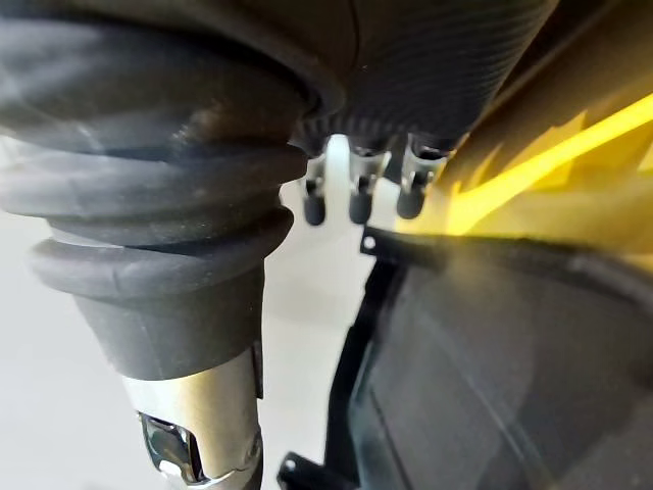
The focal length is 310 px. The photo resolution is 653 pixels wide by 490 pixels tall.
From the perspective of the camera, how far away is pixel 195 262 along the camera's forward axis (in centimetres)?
6.1

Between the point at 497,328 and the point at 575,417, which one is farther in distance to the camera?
the point at 497,328

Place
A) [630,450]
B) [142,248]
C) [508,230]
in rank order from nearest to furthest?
1. [142,248]
2. [630,450]
3. [508,230]

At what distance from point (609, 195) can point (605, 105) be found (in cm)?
2.9

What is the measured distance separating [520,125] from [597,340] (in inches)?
3.66

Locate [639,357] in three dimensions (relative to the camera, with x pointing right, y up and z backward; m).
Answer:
(0.078, -0.024, -0.073)

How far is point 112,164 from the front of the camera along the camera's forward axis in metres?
0.052

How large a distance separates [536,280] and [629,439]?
53mm

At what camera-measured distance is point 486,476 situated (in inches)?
4.66

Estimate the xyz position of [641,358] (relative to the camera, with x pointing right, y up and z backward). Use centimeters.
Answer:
(7.8, -2.5, -7.3)

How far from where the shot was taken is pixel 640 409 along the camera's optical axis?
0.088m

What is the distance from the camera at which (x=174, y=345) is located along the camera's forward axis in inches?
2.99

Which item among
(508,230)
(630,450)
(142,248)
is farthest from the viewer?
(508,230)

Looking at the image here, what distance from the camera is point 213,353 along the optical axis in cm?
8.3

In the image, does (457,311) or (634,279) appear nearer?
(634,279)

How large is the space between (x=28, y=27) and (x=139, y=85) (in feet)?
0.048

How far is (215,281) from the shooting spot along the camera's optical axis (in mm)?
65

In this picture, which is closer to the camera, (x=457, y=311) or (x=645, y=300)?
(x=645, y=300)

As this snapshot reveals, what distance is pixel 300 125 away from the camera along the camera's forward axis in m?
0.079

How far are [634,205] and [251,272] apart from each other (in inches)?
4.30

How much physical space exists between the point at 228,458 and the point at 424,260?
140mm

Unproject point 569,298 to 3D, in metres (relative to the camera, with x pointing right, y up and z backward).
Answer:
(0.077, -0.013, -0.094)

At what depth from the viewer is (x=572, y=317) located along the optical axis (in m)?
0.091
